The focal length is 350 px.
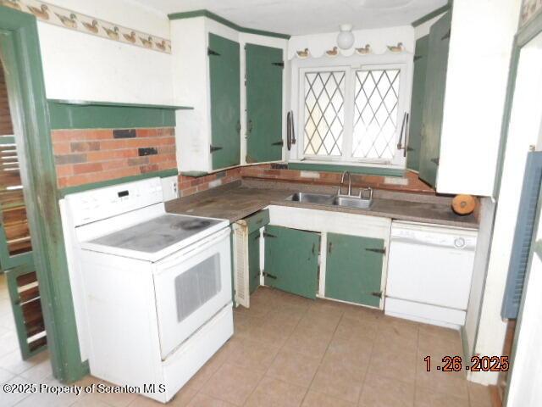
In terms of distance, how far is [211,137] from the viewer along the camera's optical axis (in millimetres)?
2770

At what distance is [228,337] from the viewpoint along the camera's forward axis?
257 cm

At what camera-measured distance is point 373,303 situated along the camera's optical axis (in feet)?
9.62

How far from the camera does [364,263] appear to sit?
9.45ft

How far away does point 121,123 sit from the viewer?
2.32 metres

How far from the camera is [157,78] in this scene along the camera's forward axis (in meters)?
2.61

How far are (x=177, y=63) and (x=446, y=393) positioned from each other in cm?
290

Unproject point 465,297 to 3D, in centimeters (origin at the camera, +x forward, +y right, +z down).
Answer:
(262, 144, 70)

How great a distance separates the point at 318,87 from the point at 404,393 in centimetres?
263

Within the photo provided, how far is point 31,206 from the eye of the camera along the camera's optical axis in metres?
1.94

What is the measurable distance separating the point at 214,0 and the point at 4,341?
2884mm

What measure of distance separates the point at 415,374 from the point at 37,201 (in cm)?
249

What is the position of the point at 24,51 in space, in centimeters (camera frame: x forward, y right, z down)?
(176, -123, -76)

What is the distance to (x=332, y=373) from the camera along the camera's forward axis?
227 centimetres

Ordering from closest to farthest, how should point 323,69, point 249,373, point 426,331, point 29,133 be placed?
point 29,133 < point 249,373 < point 426,331 < point 323,69

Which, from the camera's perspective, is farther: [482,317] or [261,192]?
[261,192]

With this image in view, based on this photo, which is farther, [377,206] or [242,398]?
[377,206]

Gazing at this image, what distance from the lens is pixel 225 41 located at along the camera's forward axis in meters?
2.82

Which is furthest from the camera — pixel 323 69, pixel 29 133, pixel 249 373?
pixel 323 69

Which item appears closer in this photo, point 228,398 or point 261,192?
point 228,398

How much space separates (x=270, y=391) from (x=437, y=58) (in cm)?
236

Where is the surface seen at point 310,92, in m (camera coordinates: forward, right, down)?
(3.45, 0.39, -1.08)

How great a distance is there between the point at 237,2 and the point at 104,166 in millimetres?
1412
